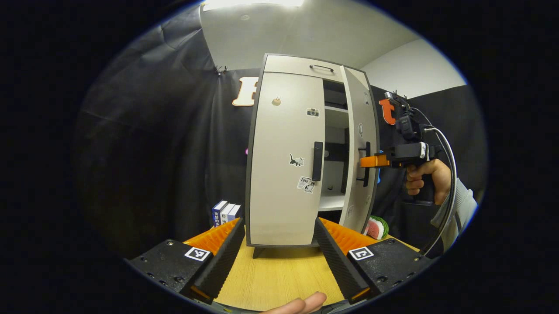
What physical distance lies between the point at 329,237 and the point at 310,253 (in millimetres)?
703

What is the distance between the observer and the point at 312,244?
1.623ft

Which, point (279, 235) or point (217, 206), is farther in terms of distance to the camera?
point (217, 206)

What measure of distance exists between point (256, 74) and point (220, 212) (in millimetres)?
1101

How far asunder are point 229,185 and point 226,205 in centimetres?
27.9

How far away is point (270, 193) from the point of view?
0.460 metres

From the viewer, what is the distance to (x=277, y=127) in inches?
18.07

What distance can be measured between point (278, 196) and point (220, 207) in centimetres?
30.5

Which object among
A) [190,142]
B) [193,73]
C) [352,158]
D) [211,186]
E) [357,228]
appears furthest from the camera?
[211,186]

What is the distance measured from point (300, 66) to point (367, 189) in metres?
0.624

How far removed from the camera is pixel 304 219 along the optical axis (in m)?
0.477

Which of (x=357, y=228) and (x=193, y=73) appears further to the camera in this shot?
(x=193, y=73)

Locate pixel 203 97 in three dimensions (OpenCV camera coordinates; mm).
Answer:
(-494, -463, 735)

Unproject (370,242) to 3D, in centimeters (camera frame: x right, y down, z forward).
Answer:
(7.3, 7.6, 7.4)

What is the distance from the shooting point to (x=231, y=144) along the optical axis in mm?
902

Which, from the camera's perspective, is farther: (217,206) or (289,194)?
(217,206)

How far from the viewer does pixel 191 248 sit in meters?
0.061

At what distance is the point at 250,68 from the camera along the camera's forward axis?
36.17 inches

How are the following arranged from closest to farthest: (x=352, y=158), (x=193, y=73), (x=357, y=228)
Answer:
(x=352, y=158), (x=357, y=228), (x=193, y=73)

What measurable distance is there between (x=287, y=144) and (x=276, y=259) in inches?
24.56

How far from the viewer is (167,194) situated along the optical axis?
0.490m

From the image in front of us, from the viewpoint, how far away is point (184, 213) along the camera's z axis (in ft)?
1.995

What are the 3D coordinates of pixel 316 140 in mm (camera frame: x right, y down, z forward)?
(130, -73, 470)
